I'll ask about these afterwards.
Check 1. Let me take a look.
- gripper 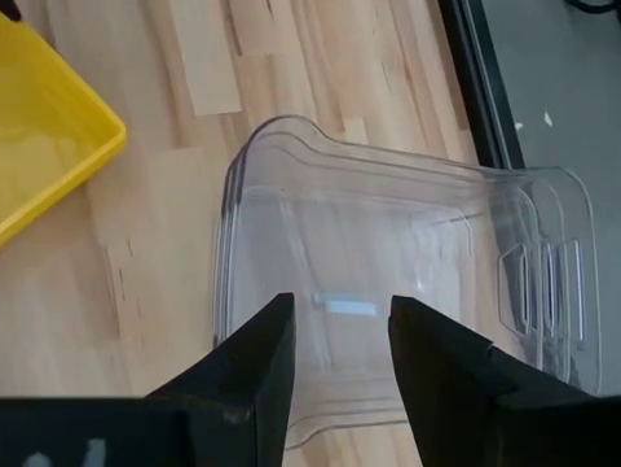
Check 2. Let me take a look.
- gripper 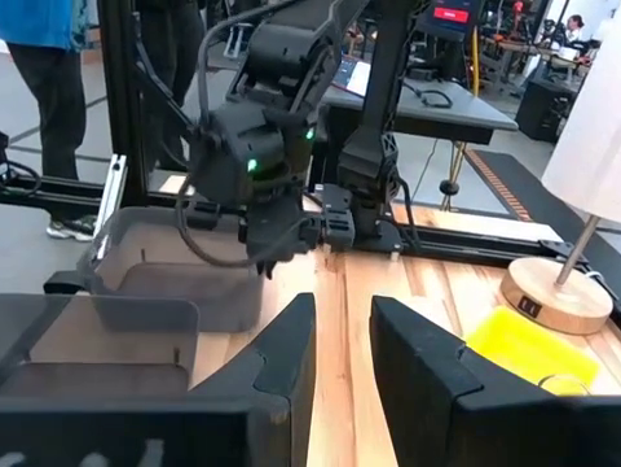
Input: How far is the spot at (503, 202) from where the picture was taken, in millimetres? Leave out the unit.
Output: 2902
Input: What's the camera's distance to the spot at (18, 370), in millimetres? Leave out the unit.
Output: 403
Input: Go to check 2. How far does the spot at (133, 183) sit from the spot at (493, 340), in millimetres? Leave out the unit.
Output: 532
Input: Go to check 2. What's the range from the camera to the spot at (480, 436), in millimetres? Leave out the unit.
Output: 52
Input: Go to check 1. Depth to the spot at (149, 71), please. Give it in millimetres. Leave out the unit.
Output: 342
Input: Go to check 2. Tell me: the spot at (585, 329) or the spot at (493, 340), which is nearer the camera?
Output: spot at (493, 340)
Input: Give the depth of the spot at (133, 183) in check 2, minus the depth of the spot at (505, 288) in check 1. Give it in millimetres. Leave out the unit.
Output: 171
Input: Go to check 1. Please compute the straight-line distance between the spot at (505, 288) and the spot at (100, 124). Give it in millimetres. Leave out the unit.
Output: 419
